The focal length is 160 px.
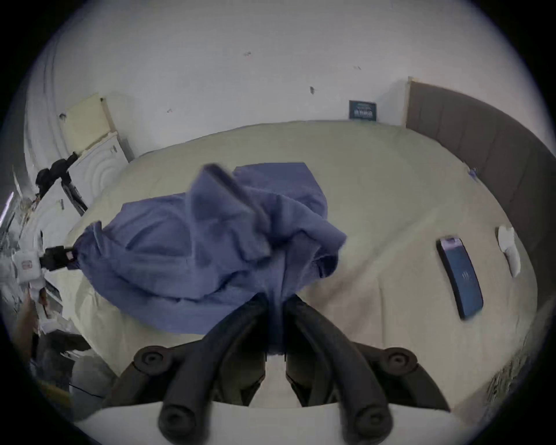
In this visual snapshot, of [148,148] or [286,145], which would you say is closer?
[286,145]

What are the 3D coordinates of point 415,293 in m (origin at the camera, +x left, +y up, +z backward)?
(-0.195, -0.100, -0.165)

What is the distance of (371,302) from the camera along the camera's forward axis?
17.6 cm

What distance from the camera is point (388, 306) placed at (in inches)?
6.54

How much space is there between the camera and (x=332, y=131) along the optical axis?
61.5 centimetres

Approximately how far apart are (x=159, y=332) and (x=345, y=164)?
52.6cm

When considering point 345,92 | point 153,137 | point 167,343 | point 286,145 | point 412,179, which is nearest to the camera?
point 167,343

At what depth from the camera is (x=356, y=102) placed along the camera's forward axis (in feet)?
2.449

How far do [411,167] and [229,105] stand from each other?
103.3 centimetres

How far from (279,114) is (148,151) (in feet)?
3.948

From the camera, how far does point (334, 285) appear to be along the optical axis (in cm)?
20.2

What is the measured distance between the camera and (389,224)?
24.7 centimetres

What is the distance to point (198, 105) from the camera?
0.840 m

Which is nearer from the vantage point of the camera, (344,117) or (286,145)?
(286,145)

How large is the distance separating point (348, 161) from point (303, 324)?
1.453 feet

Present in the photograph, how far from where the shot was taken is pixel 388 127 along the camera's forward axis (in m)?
0.638

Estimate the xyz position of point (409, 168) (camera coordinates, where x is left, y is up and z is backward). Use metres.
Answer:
(-0.371, 0.153, -0.349)

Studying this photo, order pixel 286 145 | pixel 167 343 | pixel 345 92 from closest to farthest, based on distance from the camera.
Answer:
pixel 167 343, pixel 286 145, pixel 345 92

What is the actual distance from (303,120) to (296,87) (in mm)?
216

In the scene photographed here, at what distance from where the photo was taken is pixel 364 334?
15.1cm

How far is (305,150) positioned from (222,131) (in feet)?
2.324

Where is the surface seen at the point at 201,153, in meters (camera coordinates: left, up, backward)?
(0.341, 0.311, -0.644)

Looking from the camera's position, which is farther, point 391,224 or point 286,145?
point 286,145
